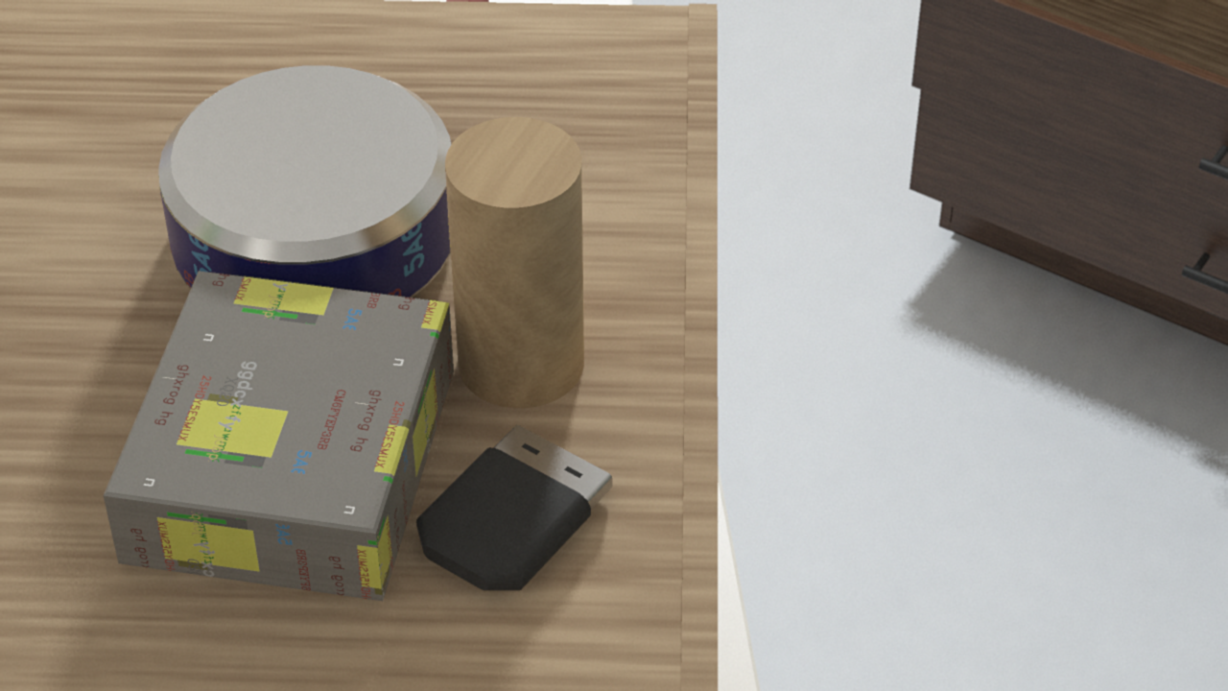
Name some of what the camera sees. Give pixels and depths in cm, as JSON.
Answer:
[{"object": "cylinder", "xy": [517, 260], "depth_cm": 65.6}, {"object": "can", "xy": [310, 182], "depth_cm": 71.0}]

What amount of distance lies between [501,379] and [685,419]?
0.052m

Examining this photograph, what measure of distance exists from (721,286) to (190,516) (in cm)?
207.9

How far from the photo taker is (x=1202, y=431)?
8.375 ft

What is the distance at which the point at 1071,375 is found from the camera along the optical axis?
8.556ft

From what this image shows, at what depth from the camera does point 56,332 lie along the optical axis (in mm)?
718

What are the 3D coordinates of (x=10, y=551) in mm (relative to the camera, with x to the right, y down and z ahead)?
(-160, 55, 661)

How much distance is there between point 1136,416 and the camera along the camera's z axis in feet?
8.424

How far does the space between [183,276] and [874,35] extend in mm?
2348

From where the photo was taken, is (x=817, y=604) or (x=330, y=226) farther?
(x=817, y=604)

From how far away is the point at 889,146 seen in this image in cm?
286.2

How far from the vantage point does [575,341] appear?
69.1 centimetres

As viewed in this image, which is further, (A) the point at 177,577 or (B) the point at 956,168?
(B) the point at 956,168

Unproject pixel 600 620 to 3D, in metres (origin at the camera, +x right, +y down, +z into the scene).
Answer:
(-0.004, 0.071, 0.645)

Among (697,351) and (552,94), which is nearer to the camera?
(697,351)

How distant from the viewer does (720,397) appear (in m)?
2.586

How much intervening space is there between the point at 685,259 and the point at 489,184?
0.348 ft

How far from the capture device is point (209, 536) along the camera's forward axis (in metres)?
0.641
